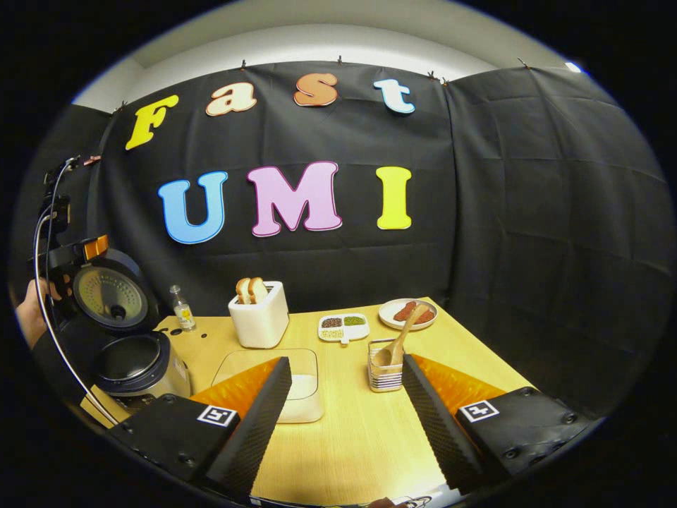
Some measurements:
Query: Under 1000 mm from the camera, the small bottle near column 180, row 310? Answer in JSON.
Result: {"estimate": true}
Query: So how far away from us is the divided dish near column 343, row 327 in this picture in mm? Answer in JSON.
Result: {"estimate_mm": 687}
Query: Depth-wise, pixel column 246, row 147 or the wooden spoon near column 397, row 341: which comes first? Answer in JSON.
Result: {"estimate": "wooden spoon near column 397, row 341"}
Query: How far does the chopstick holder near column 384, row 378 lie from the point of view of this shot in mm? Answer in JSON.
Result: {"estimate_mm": 388}
